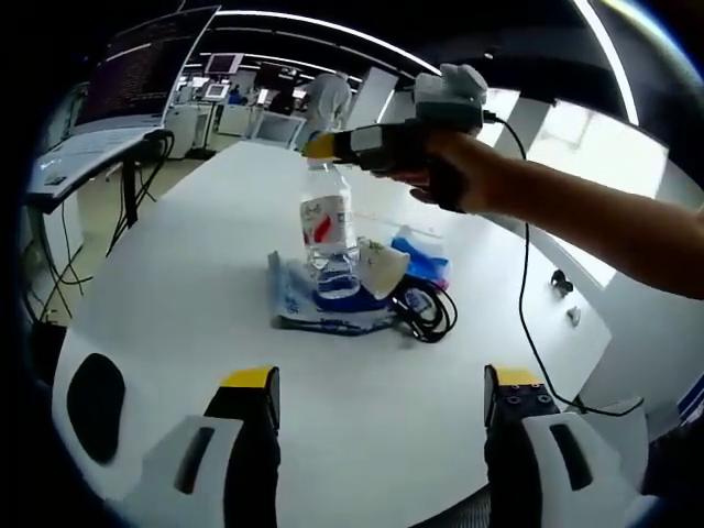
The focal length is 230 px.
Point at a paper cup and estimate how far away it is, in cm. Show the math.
Position in the image: (382, 268)
Edges: (368, 290), (385, 246)
Span in pixels = √((385 − 368)² + (290 − 246)²) = 47 px
Physical span ≈ 6.0 cm
Depth = focal length × physical span ÷ span in pixels = 230 × 6.0 ÷ 47 = 29.4 cm
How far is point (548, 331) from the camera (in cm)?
49.3
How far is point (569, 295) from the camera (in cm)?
98.8
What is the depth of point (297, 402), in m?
0.173
